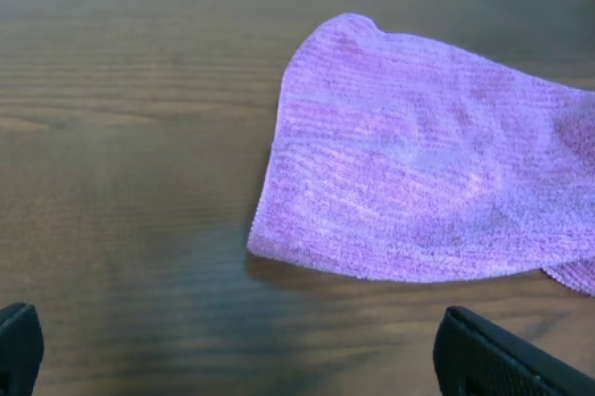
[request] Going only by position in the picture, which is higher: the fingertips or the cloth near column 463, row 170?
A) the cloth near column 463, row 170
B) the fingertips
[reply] A)
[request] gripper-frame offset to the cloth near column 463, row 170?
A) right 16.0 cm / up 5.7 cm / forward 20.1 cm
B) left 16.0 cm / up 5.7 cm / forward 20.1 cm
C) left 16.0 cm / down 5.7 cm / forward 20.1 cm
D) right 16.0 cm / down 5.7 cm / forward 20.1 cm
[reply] D)
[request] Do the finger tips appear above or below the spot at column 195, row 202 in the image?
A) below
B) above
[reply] A)
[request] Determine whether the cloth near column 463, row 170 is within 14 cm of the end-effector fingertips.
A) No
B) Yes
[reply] A)
